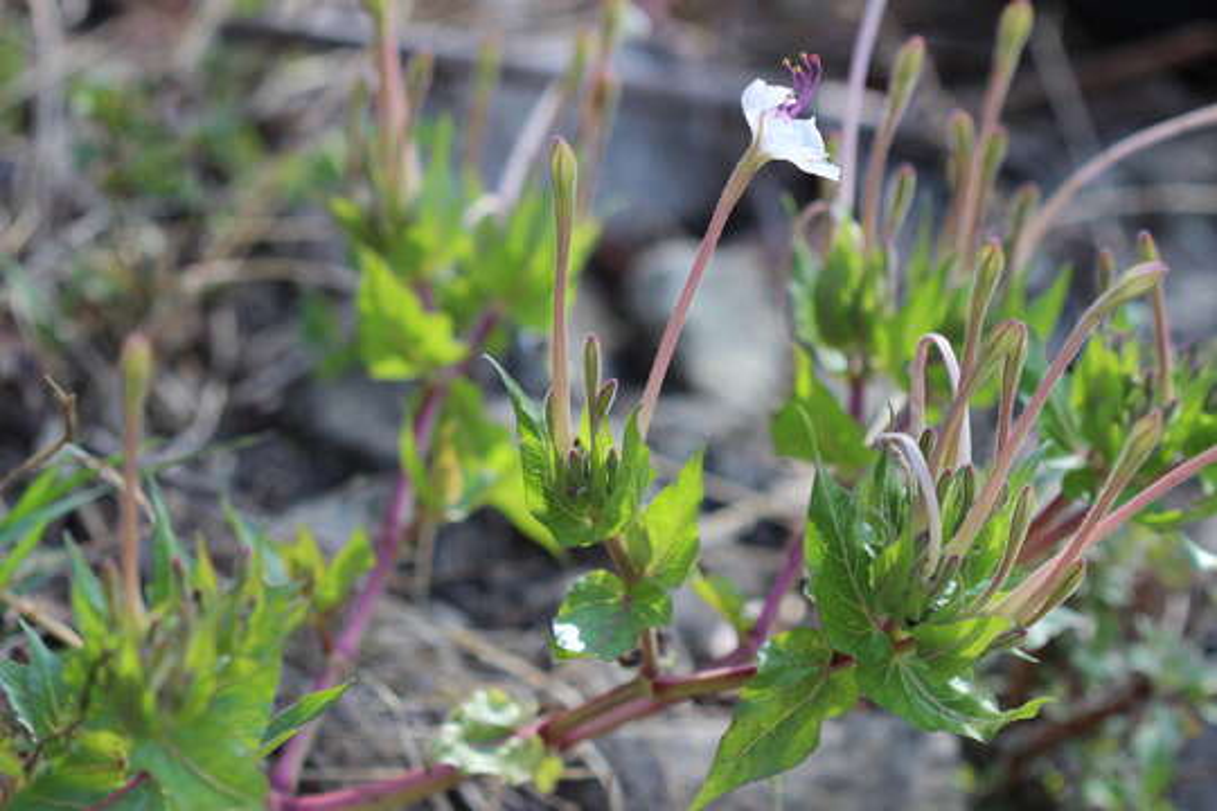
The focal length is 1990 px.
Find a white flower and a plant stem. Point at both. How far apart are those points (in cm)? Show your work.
White flower: pixel (787, 122), depth ~ 48.5 cm
Plant stem: pixel (384, 559), depth ~ 66.2 cm
Difference across the image ~ 16.9 cm
Depth difference = 66.2 - 48.5 = 17.7 cm
Distance = sqrt(difference across the image**2 + depth difference**2) = sqrt(16.9**2 + 17.7**2) = 24.5 cm
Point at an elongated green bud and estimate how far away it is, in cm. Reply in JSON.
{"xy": [562, 280], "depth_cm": 48.7}
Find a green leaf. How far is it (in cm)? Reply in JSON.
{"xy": [841, 571], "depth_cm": 49.4}
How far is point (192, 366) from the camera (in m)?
0.849
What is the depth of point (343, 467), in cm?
81.2
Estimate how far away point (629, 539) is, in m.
0.514
